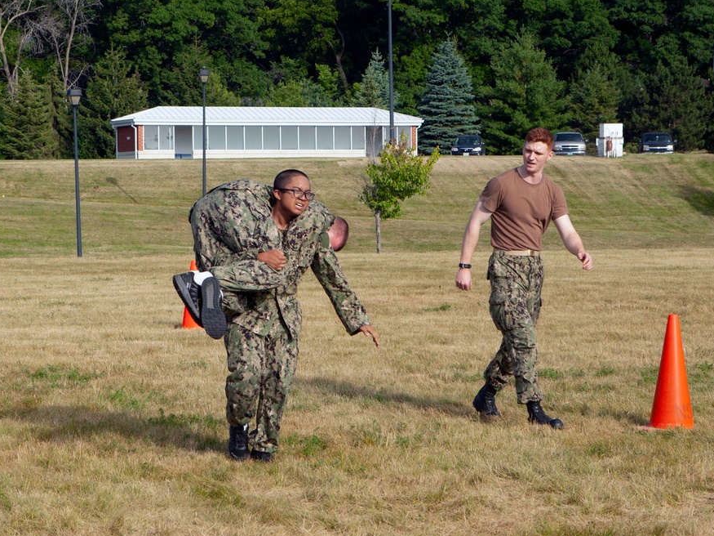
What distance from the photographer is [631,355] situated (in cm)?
1045

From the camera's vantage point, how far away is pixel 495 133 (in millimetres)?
69833

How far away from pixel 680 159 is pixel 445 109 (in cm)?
1753

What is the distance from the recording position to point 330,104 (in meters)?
78.8

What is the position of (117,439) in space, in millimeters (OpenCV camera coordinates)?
(-1630, 1172, 6888)

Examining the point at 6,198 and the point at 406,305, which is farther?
the point at 6,198

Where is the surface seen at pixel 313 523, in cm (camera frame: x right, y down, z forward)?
(-22, 131, 516)

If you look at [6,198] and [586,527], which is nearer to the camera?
[586,527]

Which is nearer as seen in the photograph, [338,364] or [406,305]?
[338,364]

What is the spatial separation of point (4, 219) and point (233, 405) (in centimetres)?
3513

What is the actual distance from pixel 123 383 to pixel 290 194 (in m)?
3.85

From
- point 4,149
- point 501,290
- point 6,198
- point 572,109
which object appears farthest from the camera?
point 572,109

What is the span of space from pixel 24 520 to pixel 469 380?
15.9 ft

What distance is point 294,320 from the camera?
6.19 meters

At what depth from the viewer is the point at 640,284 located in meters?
18.1

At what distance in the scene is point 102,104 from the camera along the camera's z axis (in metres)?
68.6

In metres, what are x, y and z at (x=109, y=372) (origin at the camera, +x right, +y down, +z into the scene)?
(-2.35, 1.00, 9.59)

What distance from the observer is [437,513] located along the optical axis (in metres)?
5.30

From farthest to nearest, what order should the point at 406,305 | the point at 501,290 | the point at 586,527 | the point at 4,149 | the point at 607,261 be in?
the point at 4,149, the point at 607,261, the point at 406,305, the point at 501,290, the point at 586,527

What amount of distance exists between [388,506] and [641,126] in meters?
70.7

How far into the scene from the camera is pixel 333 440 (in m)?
6.86

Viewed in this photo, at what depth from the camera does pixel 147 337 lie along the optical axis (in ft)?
39.7

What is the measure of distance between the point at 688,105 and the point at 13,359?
6642cm
